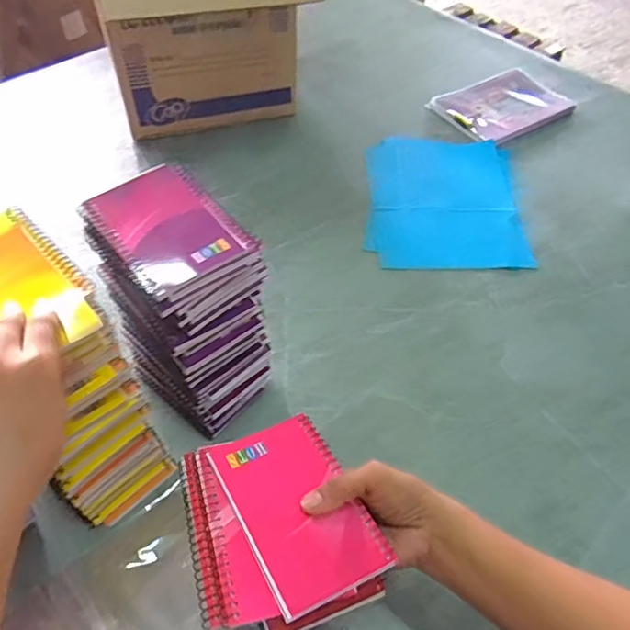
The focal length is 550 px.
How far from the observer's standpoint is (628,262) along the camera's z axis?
779 mm

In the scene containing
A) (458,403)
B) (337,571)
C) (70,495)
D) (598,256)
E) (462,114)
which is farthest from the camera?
(462,114)

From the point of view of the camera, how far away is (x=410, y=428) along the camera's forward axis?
0.614 metres

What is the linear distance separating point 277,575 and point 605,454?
0.431 meters

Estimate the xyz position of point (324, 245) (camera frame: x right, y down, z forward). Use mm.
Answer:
(13, -97, 770)

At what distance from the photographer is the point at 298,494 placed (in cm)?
38.6

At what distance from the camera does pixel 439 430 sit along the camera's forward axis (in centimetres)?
61.9

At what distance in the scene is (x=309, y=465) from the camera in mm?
406

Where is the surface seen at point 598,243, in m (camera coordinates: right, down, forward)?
(0.407, -0.102, 0.791)

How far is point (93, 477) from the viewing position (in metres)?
0.494

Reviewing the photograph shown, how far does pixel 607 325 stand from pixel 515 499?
0.892 feet

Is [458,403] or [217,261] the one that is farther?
[458,403]

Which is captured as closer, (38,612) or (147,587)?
(38,612)

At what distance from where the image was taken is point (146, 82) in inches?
33.32

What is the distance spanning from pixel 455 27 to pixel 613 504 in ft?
3.451

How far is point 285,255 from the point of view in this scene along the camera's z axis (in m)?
0.752

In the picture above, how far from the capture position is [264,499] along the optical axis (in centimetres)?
38.1

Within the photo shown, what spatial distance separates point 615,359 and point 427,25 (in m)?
0.939

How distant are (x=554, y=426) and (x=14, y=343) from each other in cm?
54.8

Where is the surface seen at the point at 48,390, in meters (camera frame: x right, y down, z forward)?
(-0.156, 0.044, 0.321)

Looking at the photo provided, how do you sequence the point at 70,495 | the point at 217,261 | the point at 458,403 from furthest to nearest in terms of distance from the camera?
the point at 458,403 → the point at 70,495 → the point at 217,261

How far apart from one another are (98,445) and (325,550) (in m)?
0.233

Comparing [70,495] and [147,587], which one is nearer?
[70,495]
